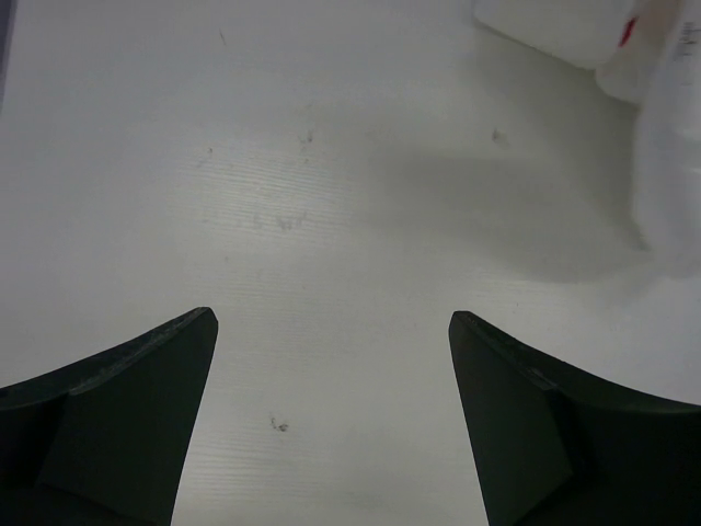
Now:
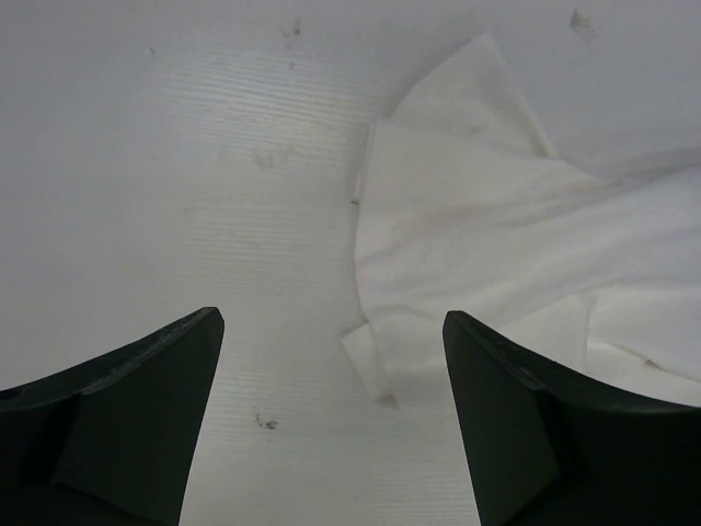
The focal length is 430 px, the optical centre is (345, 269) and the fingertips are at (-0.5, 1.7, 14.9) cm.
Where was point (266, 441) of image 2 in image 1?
[278, 442]
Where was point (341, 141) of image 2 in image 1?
[341, 211]
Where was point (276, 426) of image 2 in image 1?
[287, 429]
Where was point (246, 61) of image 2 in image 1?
[274, 157]
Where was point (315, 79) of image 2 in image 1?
[323, 170]
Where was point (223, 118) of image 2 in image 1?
[257, 194]
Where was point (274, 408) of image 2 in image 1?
[286, 414]
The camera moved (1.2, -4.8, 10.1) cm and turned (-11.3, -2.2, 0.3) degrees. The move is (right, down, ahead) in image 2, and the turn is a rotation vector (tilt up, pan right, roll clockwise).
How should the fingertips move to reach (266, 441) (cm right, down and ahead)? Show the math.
In image 1: (278, 442)
Lens distortion: small
With the camera's turn undone = (278, 442) rotated by (11.3, 2.2, -0.3) degrees = (299, 349)
Disparity in y = 349 - 441 = -92 px
Pixels from centre = 349 - 269 = 80 px
Depth = (focal length * move down - pixels from centre * move ahead) / disparity = (430 * (-4.8) - 80 * 10.1) / (-92) = (-2064 - 808) / (-92) = -2872 / (-92) = 31.2 cm
Right of the camera = (x - centre x) * depth / focal length = (266 - 345) * 31.2 / 430 = -5.7 cm
Down from the camera = (y - centre y) * depth / focal length = (441 - 269) * 31.2 / 430 = 12.5 cm
From the fingertips = (right, down, depth) - fingertips = (-5.7, 12.5, 31.2) - (-0.5, 1.7, 14.9) = (-5.2, 10.8, 16.3) cm
Between the fingers? no
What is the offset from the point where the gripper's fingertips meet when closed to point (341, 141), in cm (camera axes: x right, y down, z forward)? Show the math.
In image 1: (341, 211)
Lens distortion: small
With the camera's turn undone = (341, 211) rotated by (11.3, 2.2, -0.3) degrees = (357, 121)
Disparity in y = 121 - 141 = -20 px
Pixels from centre = 121 - 269 = -148 px
Depth = (focal length * move down - pixels from centre * move ahead) / disparity = (430 * (-4.8) - (-148) * 10.1) / (-20) = (-2064 - (-1494.8)) / (-20) = -569.2 / (-20) = 28.5 cm
Right of the camera = (x - centre x) * depth / focal length = (341 - 345) * 28.5 / 430 = -0.3 cm
Down from the camera = (y - centre y) * depth / focal length = (141 - 269) * 28.5 / 430 = -8.5 cm
From the fingertips = (right, down, depth) - fingertips = (-0.3, -8.5, 28.5) - (-0.5, 1.7, 14.9) = (0.2, -10.2, 13.6) cm
Between the fingers? no
